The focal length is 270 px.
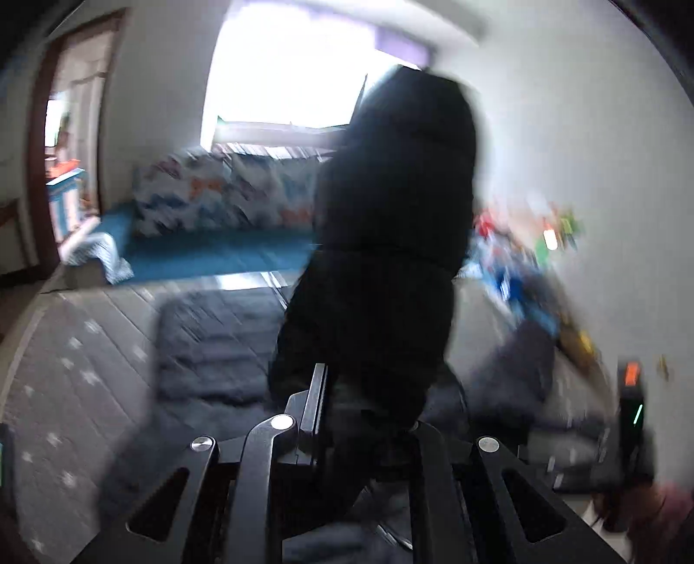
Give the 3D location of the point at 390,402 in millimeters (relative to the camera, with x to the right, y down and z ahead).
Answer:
(16, 39, 95)

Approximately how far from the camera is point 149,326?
0.282 m

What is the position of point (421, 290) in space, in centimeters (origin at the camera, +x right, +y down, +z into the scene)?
(2.6, -0.3, 9.3)

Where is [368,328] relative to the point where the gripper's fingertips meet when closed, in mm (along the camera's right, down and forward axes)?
(7, -24, -35)

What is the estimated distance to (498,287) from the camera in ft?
4.119

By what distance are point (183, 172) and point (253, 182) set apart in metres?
0.427

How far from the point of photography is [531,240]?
137.0 centimetres

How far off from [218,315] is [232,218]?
1.275 metres

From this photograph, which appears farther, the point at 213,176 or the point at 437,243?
the point at 213,176

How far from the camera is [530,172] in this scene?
128.8 centimetres

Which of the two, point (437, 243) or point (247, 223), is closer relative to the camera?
point (437, 243)

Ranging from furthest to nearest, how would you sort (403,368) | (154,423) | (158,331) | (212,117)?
1. (212,117)
2. (158,331)
3. (154,423)
4. (403,368)

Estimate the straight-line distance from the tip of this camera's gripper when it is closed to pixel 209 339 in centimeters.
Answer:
24.0

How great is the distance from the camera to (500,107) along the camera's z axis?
1364mm

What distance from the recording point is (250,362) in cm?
28.8

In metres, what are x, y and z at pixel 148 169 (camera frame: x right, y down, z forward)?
(-1.129, -0.724, 1.051)

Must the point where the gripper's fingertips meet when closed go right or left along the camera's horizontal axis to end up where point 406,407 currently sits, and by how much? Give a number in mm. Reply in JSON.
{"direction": "right", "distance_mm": 22}

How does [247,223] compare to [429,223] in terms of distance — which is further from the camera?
[247,223]

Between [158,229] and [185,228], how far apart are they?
6.60 inches

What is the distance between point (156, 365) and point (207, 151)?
55.98 inches

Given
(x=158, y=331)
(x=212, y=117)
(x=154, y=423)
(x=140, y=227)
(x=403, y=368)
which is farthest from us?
(x=212, y=117)

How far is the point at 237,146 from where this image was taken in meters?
1.301

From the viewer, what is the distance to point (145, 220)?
3.745 ft

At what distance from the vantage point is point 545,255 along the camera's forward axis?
4.096ft

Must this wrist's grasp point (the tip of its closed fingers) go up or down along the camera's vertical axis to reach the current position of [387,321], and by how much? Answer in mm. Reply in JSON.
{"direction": "up", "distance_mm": 26}

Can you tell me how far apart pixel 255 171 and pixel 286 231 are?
1.331 feet
